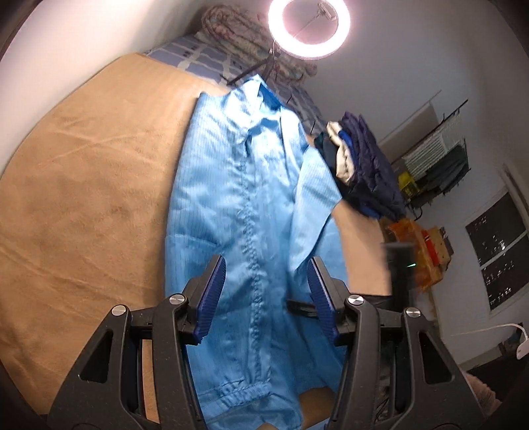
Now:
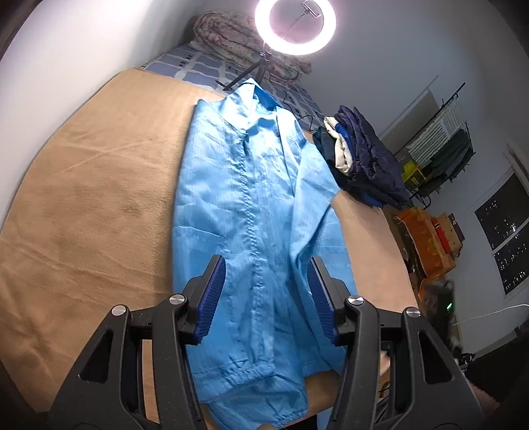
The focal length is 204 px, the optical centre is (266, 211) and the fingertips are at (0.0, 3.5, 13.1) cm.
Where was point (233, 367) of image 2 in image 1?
[229, 387]
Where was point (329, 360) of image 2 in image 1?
[324, 377]
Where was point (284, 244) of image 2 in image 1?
[283, 257]
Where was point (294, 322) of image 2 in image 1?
[291, 340]
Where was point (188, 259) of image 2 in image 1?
[182, 272]
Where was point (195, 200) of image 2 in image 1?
[192, 204]
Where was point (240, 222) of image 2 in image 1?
[239, 230]
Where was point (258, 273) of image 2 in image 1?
[257, 288]
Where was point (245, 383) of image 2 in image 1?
[241, 404]
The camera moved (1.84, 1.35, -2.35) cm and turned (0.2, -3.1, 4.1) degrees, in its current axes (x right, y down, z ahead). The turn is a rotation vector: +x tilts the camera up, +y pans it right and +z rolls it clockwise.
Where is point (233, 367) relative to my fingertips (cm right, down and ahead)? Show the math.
Match in image 1: (229, 387)
Lens distortion: too large to triangulate
Depth by eye: about 16.7 cm
Right of the camera: about -3.4 cm
Down from the camera: about 16.6 cm
From the fingertips = (right, down, depth) - fingertips = (-3.4, 16.6, 16.7) - (0.0, 3.5, 13.1) = (-3.4, 13.1, 3.6) cm
Between the fingers? no
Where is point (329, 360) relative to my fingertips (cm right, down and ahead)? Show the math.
Match in image 1: (324, 377)
Lens distortion: too large to triangulate
Depth by eye: about 21.6 cm
Right of the camera: about 8.8 cm
Down from the camera: about 20.6 cm
From the fingertips = (right, down, depth) - fingertips = (8.8, 20.6, 21.6) - (0.0, 3.5, 13.1) = (8.8, 17.1, 8.5) cm
Between the fingers? no
